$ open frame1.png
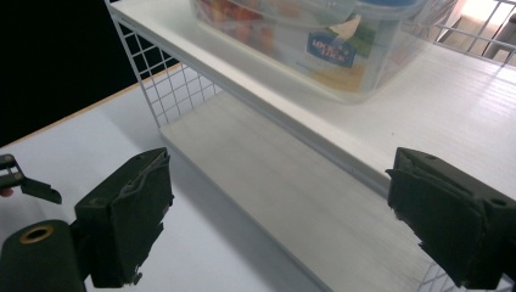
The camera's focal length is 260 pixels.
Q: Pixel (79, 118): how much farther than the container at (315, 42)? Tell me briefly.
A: Roughly 31.0 cm.
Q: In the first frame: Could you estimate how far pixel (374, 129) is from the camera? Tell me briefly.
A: The depth is 15.1 cm.
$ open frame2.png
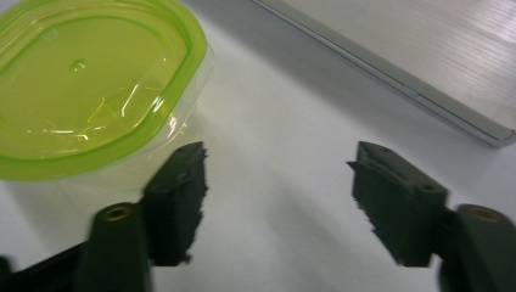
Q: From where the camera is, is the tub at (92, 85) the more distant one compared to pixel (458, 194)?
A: yes
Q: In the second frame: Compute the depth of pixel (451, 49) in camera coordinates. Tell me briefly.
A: About 17.3 cm from the camera.
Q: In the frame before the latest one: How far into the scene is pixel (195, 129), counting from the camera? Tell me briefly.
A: I'd estimate 41.9 cm.
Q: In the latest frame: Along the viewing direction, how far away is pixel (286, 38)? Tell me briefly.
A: Pixel (286, 38) sits about 20.2 cm away.
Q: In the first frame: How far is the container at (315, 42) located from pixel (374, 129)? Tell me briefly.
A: I'd say 6.1 cm.
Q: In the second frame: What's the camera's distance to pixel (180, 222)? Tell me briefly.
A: The camera is 7.0 cm from pixel (180, 222).
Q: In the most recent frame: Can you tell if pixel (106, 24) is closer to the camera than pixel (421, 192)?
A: no
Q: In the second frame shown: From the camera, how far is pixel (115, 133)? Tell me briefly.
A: Approximately 14.8 cm.
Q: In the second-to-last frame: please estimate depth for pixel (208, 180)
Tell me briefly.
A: I'd estimate 36.2 cm.
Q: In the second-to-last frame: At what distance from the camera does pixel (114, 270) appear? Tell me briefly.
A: 6.6 cm or so.
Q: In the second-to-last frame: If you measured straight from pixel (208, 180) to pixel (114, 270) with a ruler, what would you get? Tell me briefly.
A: My estimate is 29.8 cm.
